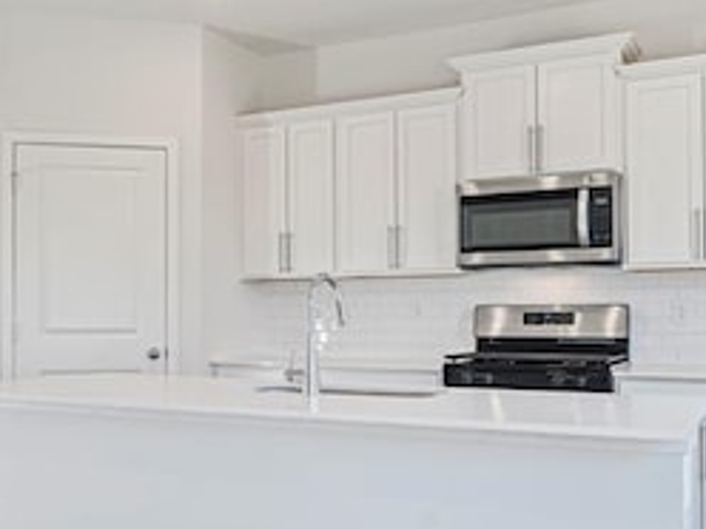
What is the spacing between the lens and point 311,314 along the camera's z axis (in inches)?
127

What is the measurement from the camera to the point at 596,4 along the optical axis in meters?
5.28

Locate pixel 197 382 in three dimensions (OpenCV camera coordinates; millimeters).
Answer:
(-591, 446, 3638)

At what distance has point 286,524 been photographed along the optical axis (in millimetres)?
2924

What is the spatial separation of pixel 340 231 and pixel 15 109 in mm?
1890

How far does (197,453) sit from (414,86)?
320 cm

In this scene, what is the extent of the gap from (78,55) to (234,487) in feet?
10.1

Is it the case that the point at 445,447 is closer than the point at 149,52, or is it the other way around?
the point at 445,447

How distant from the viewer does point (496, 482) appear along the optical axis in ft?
8.84

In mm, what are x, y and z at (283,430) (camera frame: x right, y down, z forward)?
(-217, 502, 2933)

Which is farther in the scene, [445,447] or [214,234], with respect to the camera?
[214,234]

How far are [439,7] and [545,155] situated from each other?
3.16 feet

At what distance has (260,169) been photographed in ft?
18.9

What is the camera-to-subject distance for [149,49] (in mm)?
5353

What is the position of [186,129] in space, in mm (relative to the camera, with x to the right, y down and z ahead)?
(-934, -747, 5392)

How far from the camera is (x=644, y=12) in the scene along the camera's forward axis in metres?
5.19

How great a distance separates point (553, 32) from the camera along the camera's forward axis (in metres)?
5.37

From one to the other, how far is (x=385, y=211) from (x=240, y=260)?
3.01 ft

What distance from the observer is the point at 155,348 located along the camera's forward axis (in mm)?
5244

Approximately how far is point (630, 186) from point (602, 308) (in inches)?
25.3

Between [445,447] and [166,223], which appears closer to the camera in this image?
[445,447]
